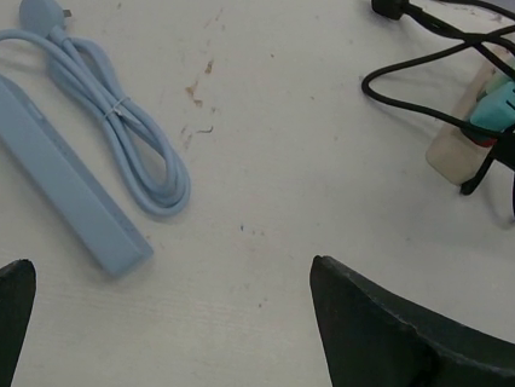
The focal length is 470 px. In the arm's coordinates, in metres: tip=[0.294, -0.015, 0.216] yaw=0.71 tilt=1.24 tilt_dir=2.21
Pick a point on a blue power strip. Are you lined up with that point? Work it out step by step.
Blue power strip: at (53, 178)
Where the gripper would land if it went straight down: (119, 330)
Error right in the picture ≈ -0.055 m
Error up in the picture ≈ 0.100 m
Picture right, in the arm's axes = (cos(yaw), sin(yaw)) = (cos(0.71), sin(0.71)) = (0.758, 0.652)
Picture up, in the arm's axes = (-sin(yaw), cos(yaw)) = (-0.652, 0.758)
Move = error right × picture right + error up × picture up = -0.055 × (0.758, 0.652) + 0.100 × (-0.652, 0.758) = (-0.107, 0.040) m
Goal = tip + move = (0.294, -0.015) + (-0.107, 0.040) = (0.187, 0.025) m
Length of the move = √((-0.107)² + 0.040²) = 0.114 m
Lined up (within 0.02 m)? 0.114 ≥ 0.02, so no
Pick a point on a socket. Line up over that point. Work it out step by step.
Socket: at (450, 144)
Where the gripper would land if it went straight down: (119, 330)
Error right in the picture ≈ 0.297 m
Error up in the picture ≈ 0.173 m
Picture right, in the arm's axes = (cos(yaw), sin(yaw)) = (cos(0.71), sin(0.71)) = (0.758, 0.652)
Picture up, in the arm's axes = (-sin(yaw), cos(yaw)) = (-0.652, 0.758)
Move = error right × picture right + error up × picture up = 0.297 × (0.758, 0.652) + 0.173 × (-0.652, 0.758) = (0.112, 0.325) m
Goal = tip + move = (0.294, -0.015) + (0.112, 0.325) = (0.406, 0.310) m
Length of the move = √(0.112² + 0.325²) = 0.344 m
Lined up before the move (within 0.02 m)? 0.344 ≥ 0.02, so no
